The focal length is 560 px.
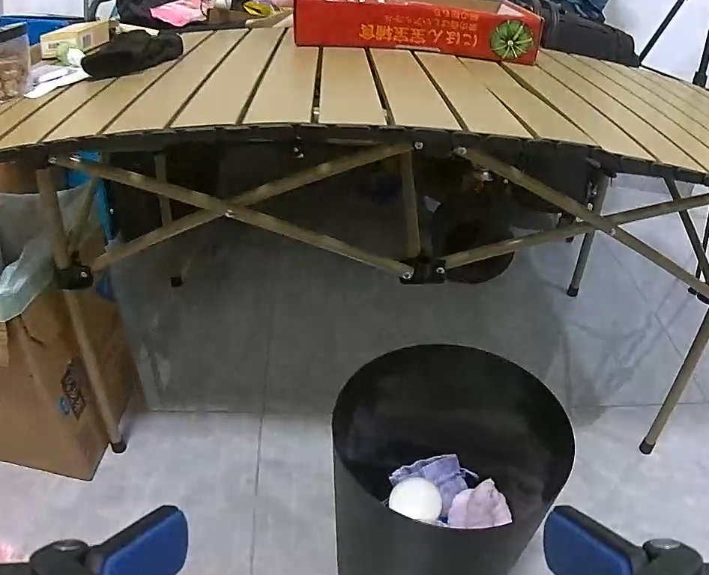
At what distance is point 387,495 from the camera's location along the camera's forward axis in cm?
64.5

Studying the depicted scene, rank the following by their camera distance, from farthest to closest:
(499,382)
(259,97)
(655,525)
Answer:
(655,525) > (499,382) > (259,97)

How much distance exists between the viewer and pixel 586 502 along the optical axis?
0.71 meters

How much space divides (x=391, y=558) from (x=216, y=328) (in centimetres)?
64.2

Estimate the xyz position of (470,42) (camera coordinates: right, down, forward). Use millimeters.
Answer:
(152, -337, 697)

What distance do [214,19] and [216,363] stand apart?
24.69 inches

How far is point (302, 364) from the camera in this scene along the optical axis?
0.92m

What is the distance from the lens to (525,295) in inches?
44.06

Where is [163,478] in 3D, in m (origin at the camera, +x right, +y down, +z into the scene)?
(-0.271, 0.260, 0.718)

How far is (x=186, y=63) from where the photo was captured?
64.2 cm

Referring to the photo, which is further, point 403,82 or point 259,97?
point 403,82

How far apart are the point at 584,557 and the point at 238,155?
5.320ft

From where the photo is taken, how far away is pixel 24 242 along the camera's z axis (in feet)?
2.36

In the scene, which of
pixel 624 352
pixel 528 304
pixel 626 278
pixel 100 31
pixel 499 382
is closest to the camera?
pixel 499 382

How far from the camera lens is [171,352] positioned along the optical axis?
93.6cm

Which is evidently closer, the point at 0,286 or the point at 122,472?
the point at 0,286

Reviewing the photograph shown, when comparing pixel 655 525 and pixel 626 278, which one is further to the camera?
pixel 626 278

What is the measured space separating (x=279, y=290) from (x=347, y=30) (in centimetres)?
54.7

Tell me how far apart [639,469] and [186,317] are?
831 mm

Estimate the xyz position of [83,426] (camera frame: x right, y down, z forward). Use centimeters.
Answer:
(-37.2, 17.8, 68.4)

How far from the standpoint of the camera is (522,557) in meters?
0.63

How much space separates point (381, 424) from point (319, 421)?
25.0 centimetres

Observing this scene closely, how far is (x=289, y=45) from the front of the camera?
28.45 inches
